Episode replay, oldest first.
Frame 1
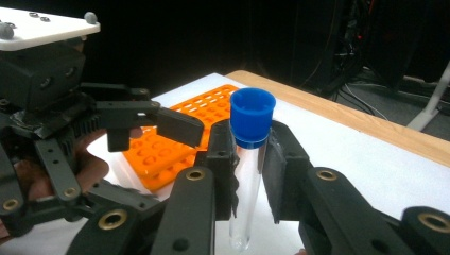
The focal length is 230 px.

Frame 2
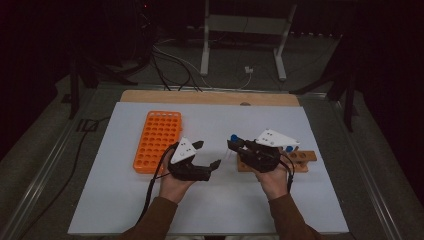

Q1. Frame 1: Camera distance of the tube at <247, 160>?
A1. Depth: 7.9 cm.

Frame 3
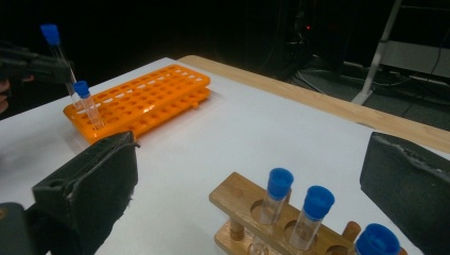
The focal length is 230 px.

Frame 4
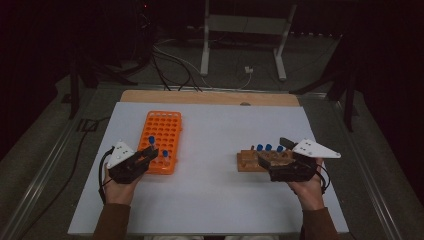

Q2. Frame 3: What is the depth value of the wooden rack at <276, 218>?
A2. The wooden rack at <276, 218> sits about 17.1 cm away.

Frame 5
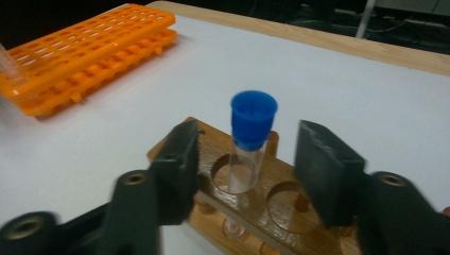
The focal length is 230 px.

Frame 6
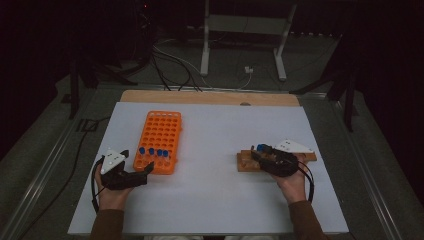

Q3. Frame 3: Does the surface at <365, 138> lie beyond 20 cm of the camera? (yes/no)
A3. yes

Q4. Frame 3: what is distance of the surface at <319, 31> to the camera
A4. Estimated at 194.7 cm.

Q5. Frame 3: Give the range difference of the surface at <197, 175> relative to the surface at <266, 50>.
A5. My estimate is -124.8 cm.

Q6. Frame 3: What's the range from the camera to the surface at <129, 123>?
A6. I'd estimate 35.9 cm.

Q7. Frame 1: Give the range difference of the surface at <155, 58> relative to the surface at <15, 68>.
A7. Around 106.3 cm deeper.

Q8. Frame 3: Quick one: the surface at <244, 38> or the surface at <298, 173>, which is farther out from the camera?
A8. The surface at <244, 38> is the farther one.

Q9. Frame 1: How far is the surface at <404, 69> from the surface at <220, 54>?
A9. approx 112.6 cm

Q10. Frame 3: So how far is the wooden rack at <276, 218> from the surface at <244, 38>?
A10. Estimated: 155.5 cm.

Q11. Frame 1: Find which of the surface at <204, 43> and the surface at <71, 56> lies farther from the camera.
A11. That would be the surface at <204, 43>.

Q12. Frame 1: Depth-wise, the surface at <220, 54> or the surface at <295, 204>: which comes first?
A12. It's the surface at <295, 204>.

